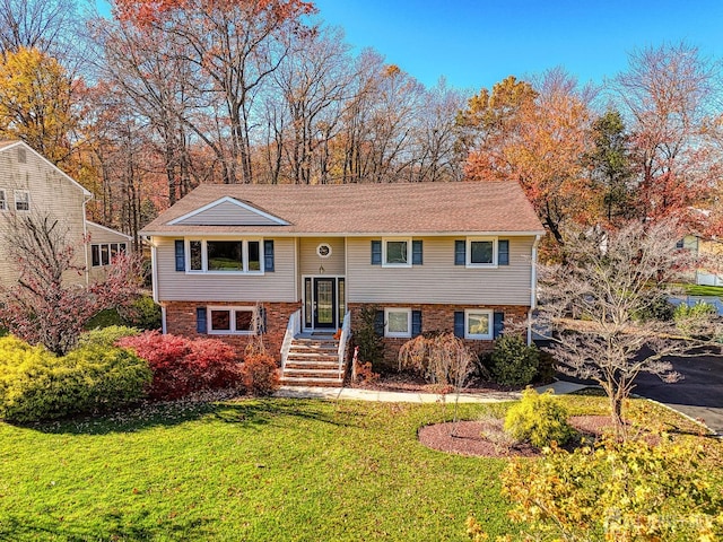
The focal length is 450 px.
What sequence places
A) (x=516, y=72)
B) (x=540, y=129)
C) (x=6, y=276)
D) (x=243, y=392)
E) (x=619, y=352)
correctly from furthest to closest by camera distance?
(x=516, y=72)
(x=540, y=129)
(x=6, y=276)
(x=243, y=392)
(x=619, y=352)

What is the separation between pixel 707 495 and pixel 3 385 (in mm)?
13235

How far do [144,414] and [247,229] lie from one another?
24.6 feet

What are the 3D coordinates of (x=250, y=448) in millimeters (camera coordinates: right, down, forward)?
(-2363, 3779, 9461)

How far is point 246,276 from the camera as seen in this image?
55.5 ft

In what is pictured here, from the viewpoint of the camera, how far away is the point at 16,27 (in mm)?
29750

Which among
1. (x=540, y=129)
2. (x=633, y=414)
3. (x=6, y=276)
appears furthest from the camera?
(x=540, y=129)

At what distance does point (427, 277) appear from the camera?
16.4 meters

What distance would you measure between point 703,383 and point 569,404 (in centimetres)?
579

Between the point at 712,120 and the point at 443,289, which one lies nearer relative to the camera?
the point at 443,289

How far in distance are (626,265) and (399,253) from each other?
24.2 feet

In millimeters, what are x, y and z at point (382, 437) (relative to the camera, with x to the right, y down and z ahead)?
(491, 3919, 10477)

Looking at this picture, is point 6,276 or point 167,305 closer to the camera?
point 167,305

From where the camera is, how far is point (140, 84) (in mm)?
26859

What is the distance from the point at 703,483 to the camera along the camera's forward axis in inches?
155

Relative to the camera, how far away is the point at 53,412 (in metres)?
10.5

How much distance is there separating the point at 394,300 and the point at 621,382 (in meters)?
7.95

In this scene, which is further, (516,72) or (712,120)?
(516,72)

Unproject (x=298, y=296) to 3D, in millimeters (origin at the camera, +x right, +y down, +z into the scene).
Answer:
(-2456, 996, 17453)

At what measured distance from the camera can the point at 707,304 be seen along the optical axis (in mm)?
22812

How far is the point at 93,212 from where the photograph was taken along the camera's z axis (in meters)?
34.1

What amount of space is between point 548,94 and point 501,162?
6.86m

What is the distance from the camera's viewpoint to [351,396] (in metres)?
13.5
